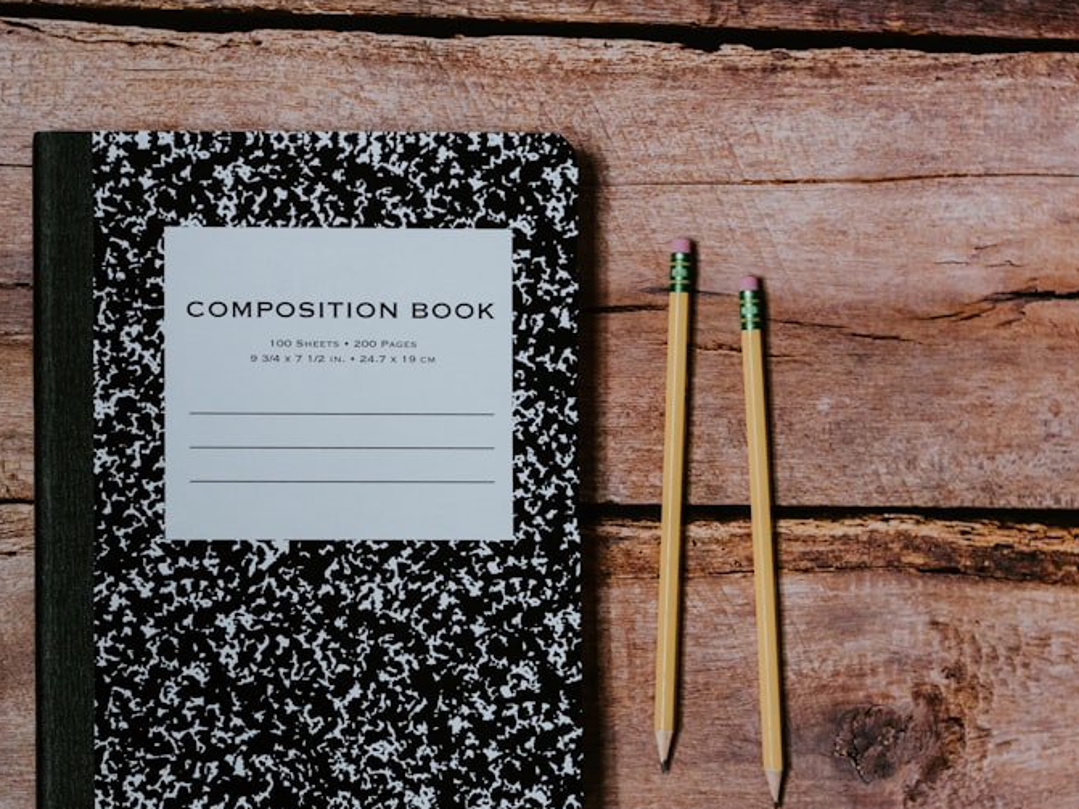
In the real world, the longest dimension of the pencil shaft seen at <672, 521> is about 0.164 m.
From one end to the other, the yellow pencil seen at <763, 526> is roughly 0.182 m.
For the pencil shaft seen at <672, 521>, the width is 0.007 m.
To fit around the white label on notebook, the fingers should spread 0.120 m.
